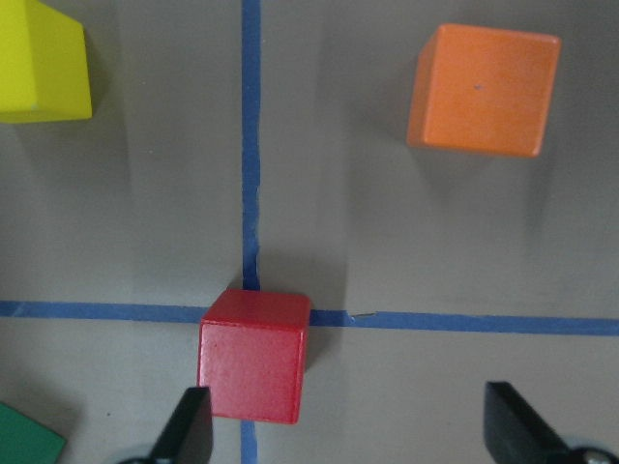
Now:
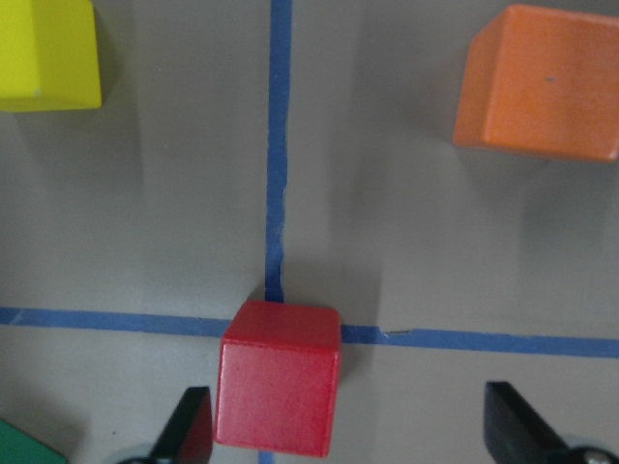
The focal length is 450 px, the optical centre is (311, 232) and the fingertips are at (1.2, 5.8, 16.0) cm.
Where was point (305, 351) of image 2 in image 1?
[275, 329]
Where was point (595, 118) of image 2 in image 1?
[518, 120]
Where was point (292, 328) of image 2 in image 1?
[265, 310]
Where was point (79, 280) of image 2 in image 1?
[74, 275]
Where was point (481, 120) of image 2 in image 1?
[422, 123]
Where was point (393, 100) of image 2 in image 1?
[352, 106]
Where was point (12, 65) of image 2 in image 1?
[12, 82]
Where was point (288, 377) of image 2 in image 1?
[260, 353]
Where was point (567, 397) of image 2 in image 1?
[518, 371]
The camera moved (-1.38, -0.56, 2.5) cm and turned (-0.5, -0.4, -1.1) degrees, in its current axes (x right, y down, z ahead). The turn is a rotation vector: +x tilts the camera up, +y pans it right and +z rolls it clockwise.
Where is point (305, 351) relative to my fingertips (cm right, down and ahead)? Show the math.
Same point in image 1: (275, 329)
Lens distortion: small
With the camera's turn undone = (275, 329) rotated by (0.5, 0.4, 1.1) degrees = (276, 324)
Shift in x = 276 - 305 = -29 px
Pixels from centre = 276 - 311 = -35 px
Depth = (focal length · move right - pixels from centre · move ahead) / shift = (450 · (-1.38) - (-35) · 2.5) / (-29) = (-621 - (-87.5)) / (-29) = -533.5 / (-29) = 18.4 cm
Right of the camera = (x - centre x) · depth / focal length = (305 - 311) · 18.4 / 450 = -0.2 cm
Down from the camera = (y - centre y) · depth / focal length = (351 - 232) · 18.4 / 450 = 4.9 cm
Offset = (right, down, depth) - fingertips = (-0.2, 4.9, 18.4) - (1.2, 5.8, 16.0) = (-1.4, -0.9, 2.4) cm
Would the fingertips close on that exact spot? no
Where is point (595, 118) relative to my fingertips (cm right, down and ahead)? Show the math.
Same point in image 1: (518, 120)
Lens distortion: small
With the camera's turn undone = (518, 120) rotated by (0.5, 0.4, 1.1) degrees = (524, 119)
Shift in x = 524 - 595 = -71 px
Pixels from centre = 524 - 311 = 213 px
Depth = (focal length · move right - pixels from centre · move ahead) / shift = (450 · (-1.38) - 213 · 2.5) / (-71) = (-621 - 532.5) / (-71) = -1153.5 / (-71) = 16.2 cm
Right of the camera = (x - centre x) · depth / focal length = (595 - 311) · 16.2 / 450 = 10.2 cm
Down from the camera = (y - centre y) · depth / focal length = (118 - 232) · 16.2 / 450 = -4.1 cm
Offset = (right, down, depth) - fingertips = (10.2, -4.1, 16.2) - (1.2, 5.8, 16.0) = (9.0, -9.9, 0.2) cm
Would the fingertips close on that exact spot? no
